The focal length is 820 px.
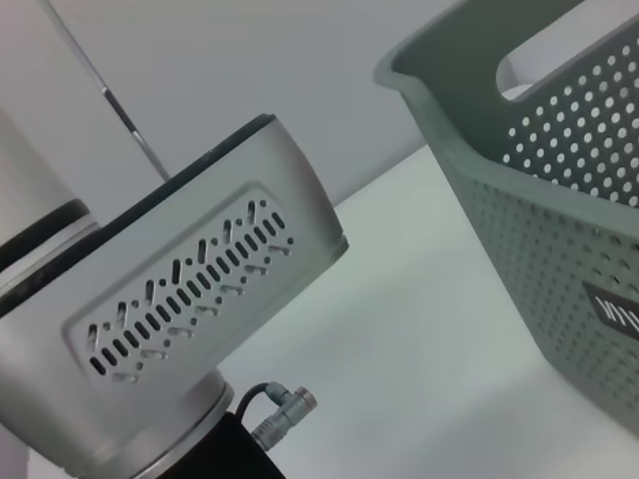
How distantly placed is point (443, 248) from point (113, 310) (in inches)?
16.73

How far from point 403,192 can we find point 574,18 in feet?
0.683

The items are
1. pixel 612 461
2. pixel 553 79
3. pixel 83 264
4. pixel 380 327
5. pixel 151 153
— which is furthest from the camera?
pixel 151 153

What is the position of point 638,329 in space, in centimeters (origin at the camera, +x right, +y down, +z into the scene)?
(11.8, 3.3, 30.3)

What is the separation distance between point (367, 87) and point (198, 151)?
0.571 ft

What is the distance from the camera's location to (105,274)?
24.0cm

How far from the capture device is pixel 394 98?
2.666 ft

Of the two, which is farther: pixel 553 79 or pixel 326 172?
pixel 326 172

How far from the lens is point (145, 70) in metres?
0.728

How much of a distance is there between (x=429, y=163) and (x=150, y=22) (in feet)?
0.927

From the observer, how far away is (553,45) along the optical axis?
2.511 ft

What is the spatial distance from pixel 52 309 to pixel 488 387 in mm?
302

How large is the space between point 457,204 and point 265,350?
200 mm

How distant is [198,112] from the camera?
0.753 m

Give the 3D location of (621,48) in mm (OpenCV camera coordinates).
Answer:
(169, -107, 467)

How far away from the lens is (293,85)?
77.6 centimetres

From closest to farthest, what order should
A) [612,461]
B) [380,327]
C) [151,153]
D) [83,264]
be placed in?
[83,264], [612,461], [380,327], [151,153]

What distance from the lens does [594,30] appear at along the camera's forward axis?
699 millimetres

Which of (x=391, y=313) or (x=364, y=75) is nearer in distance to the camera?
(x=391, y=313)

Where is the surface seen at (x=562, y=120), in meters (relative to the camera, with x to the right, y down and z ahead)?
(0.136, -0.067, 0.465)

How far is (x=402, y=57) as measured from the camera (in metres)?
0.411

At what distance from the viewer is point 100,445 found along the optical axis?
244 millimetres
